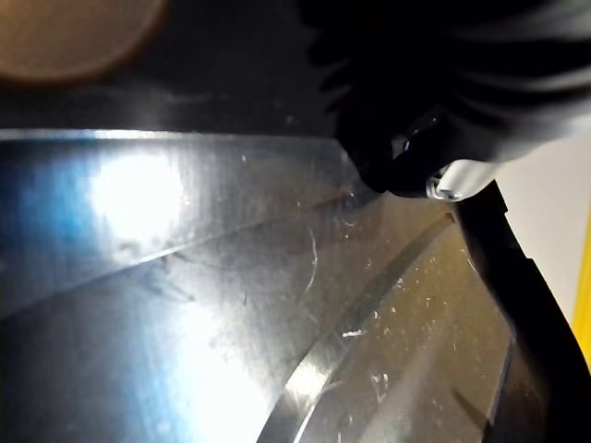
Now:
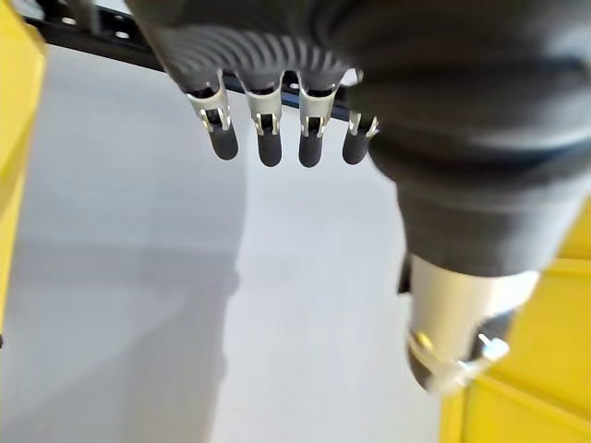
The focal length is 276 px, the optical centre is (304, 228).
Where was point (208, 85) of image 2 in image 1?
moved
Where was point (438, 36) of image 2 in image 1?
on the gripper
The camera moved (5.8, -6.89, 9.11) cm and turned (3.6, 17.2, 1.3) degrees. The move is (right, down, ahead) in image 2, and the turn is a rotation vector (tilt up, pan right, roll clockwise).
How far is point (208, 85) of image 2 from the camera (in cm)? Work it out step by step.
In image 1: it moved, so can't triangulate
Depth by eye: about 13.6 cm
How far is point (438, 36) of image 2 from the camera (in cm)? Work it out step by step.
In image 1: it moves with the camera, so can't triangulate
Depth by eye: about 6.5 cm
